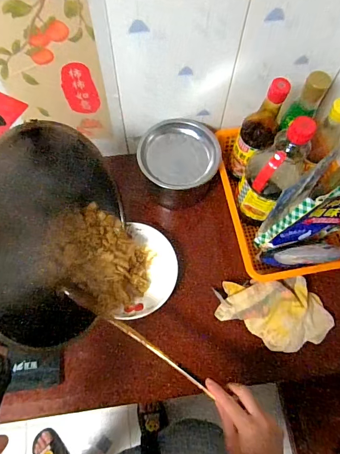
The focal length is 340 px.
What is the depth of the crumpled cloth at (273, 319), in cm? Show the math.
Edges: (216, 318), (328, 311)
Physical size ≈ 19.8 cm
Size in the image = √((328 − 216)² + (318 − 311)²) = 112 px
Distance from the camera = focal length × physical size / size in the image = 340 × 19.8 / 112 = 60.1 cm
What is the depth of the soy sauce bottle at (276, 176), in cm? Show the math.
Edges: (315, 120), (239, 210)
Physical size ≈ 20.2 cm
Size in the image = √((315 − 239)² + (210 − 120)²) = 118 px
Distance from the camera = focal length × physical size / size in the image = 340 × 20.2 / 118 = 58.2 cm
